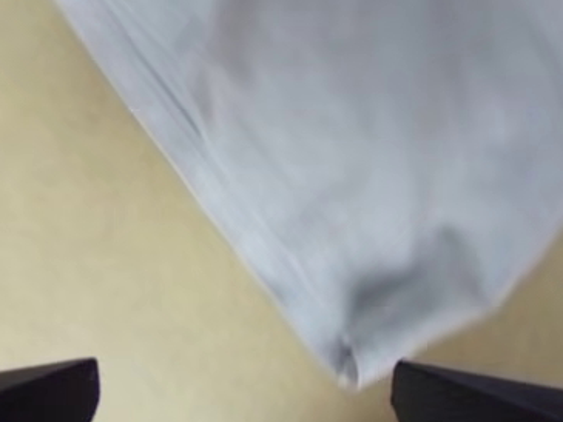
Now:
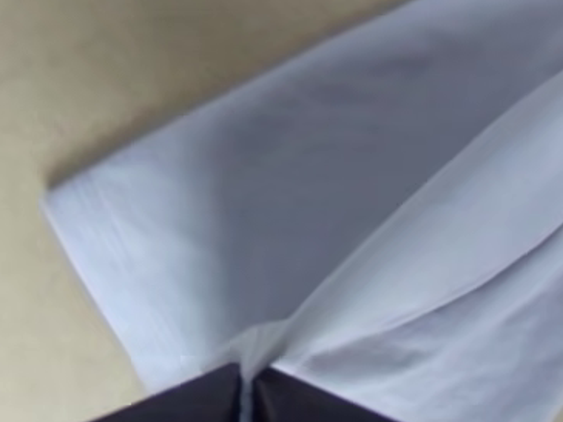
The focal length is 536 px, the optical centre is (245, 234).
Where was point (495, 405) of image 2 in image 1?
out of view
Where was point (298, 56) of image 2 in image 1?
out of view
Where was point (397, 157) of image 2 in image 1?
out of view
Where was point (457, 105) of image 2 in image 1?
out of view
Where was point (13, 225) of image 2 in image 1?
out of view
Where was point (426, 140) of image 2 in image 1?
out of view
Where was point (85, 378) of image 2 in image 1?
out of view
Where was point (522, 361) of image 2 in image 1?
out of view
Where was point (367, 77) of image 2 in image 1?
out of view
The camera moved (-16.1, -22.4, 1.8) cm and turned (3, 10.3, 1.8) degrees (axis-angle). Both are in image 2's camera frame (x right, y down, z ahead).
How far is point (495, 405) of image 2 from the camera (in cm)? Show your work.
In image 1: out of view, so can't triangulate
Depth ≈ 20.3 cm
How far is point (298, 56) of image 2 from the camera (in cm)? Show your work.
In image 1: out of view, so can't triangulate
Depth ≈ 20.2 cm
